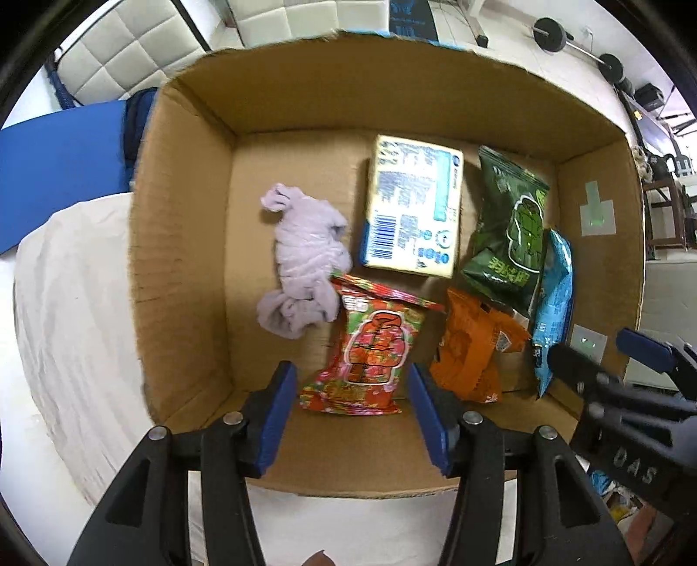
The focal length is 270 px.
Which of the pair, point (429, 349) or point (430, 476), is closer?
point (430, 476)

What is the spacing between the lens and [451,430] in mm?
70

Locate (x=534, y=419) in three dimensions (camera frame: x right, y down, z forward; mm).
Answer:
(147, 103, 160)

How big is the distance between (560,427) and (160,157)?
0.338m

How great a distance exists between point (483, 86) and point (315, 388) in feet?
0.792

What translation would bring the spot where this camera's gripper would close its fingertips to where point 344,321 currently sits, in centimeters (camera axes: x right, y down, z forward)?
(-0.5, -1.4, 5.7)

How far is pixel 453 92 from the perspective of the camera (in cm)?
13.0

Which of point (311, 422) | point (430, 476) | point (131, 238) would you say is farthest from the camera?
point (311, 422)

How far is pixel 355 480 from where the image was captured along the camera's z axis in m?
0.126

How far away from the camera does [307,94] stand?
139 millimetres

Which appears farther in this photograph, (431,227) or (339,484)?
(431,227)

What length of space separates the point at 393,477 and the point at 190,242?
0.197 metres

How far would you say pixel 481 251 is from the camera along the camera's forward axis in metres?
0.175

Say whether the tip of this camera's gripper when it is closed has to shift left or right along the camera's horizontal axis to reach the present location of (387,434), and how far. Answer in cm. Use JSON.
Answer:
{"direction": "right", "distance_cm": 2.5}

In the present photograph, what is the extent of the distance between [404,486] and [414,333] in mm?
102

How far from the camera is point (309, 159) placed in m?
0.186

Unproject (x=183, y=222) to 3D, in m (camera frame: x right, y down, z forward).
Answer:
(-0.112, -0.046, 0.147)

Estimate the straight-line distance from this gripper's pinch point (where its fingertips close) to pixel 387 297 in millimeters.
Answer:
56

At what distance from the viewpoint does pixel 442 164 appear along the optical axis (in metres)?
0.152

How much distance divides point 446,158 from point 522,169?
0.229ft

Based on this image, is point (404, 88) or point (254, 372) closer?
point (404, 88)

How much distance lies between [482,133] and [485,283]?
124mm

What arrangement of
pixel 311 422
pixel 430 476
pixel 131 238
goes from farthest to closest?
pixel 311 422, pixel 430 476, pixel 131 238

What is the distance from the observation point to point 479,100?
13.3 cm

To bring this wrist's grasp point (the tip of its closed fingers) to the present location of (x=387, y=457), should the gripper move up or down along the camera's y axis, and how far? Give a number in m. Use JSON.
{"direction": "down", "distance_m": 0.070}

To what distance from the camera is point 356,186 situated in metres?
0.188

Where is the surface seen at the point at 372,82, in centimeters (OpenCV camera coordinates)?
(1.2, -13.1, 12.8)
